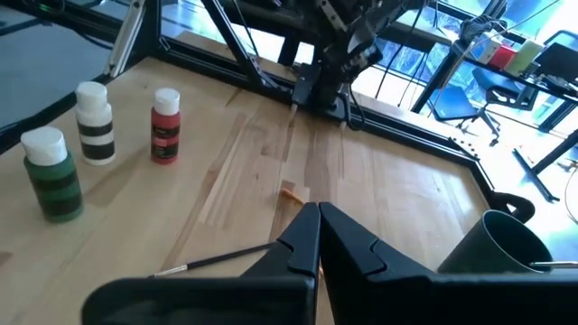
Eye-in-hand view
Determine whether the red bottle at (165, 114) is narrower than 15 millimeters.
No.
Along the viewing direction, how far away is the cup at (486, 249) in millimetres? Number only.
321
